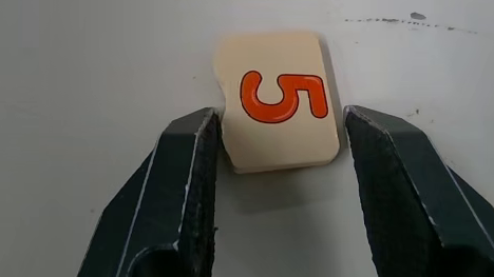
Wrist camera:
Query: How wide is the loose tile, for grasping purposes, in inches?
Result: It measures about 1.0 in.
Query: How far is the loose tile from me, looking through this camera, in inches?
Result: About 4.0 in.
